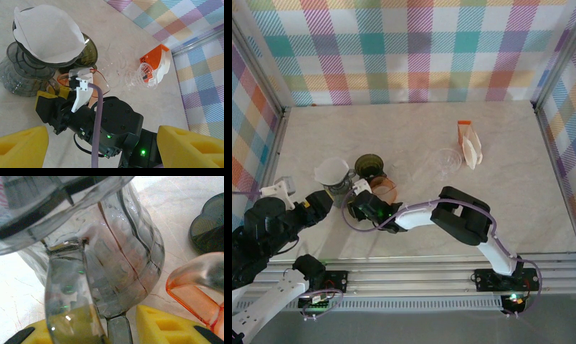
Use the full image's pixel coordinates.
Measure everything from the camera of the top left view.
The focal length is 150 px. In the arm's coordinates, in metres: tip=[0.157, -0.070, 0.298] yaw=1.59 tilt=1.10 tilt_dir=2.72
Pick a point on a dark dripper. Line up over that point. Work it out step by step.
Dark dripper: pixel (19, 55)
Going straight down, the gripper lands at: (9, 148)
Error right in the picture ≈ -0.038 m (measured in the arm's xy plane; from this camera angle, the point appears right of the landing spot)
Error up in the picture ≈ 0.145 m
Picture right, in the arm's axes = (cos(yaw), sin(yaw)) = (cos(1.59), sin(1.59)) = (-0.019, 1.000)
Picture up, in the arm's axes = (-sin(yaw), cos(yaw)) = (-1.000, -0.019)
Move = error right · picture right + error up · picture up = -0.038 · (-0.019, 1.000) + 0.145 · (-1.000, -0.019) = (-0.144, -0.041) m
Target = tip + move = (0.157, -0.070) + (-0.144, -0.041) = (0.013, -0.111) m
Distance to move = √((-0.144)² + (-0.041)²) = 0.150 m
Lined up before moving (within 0.02 m)? 0.150 ≥ 0.02, so no
